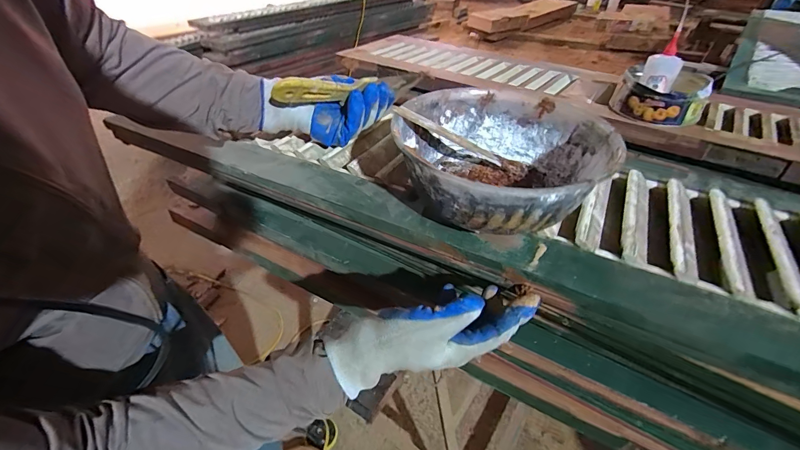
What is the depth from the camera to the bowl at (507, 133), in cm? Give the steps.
Edges: (392, 138), (625, 155)
Physical size across the view ≈ 23.4 cm
Size in the image = √((625 - 392)² + (155 - 138)²) = 234 px
Focal length ≈ 370 px
Depth = focal length · physical size / size in the image = 370 · 23.4 / 234 = 37.0 cm
